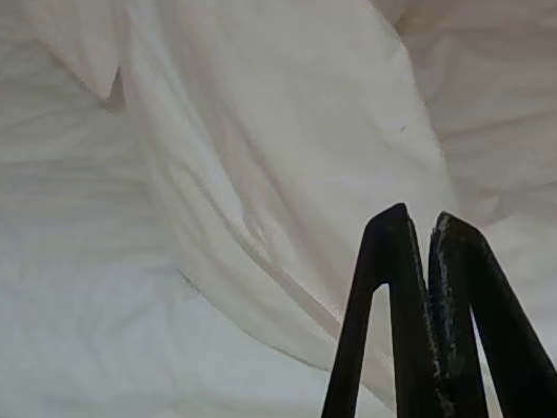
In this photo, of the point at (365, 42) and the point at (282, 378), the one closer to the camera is the point at (365, 42).
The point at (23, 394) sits 0.440 meters from the camera.
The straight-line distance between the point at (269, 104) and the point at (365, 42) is 0.056 meters.
